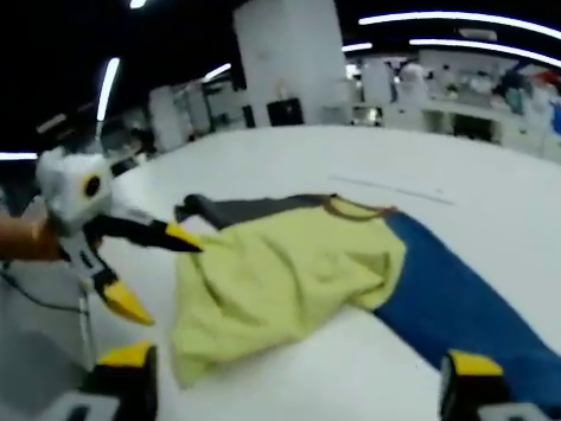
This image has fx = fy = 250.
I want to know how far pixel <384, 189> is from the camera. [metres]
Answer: Looks like 0.479 m.
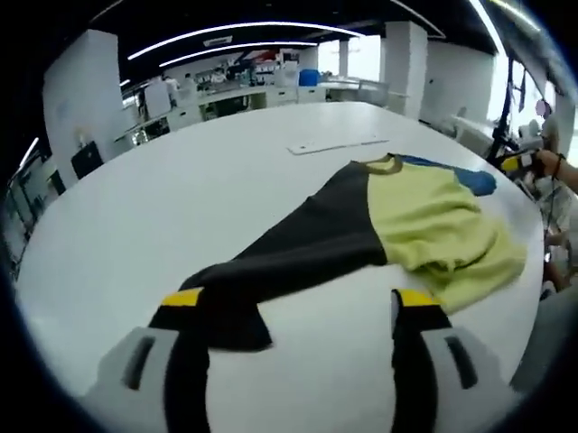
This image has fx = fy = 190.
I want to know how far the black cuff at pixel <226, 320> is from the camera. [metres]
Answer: Looks like 0.151 m.
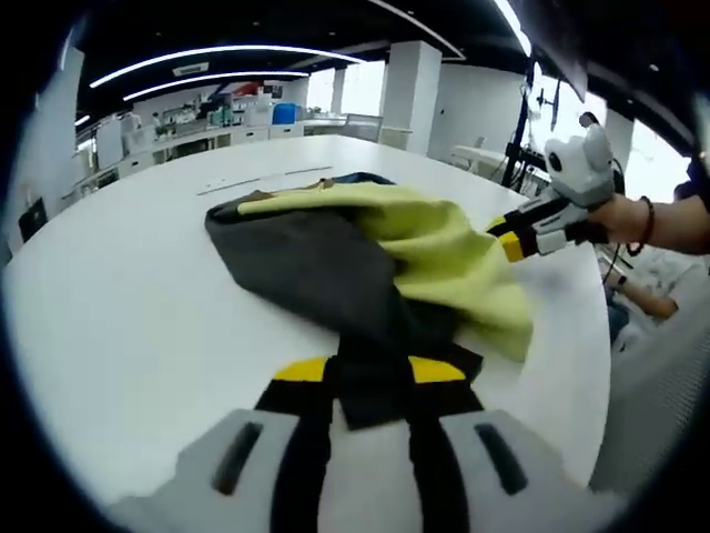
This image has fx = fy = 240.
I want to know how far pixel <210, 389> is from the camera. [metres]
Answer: Looks like 0.096 m.
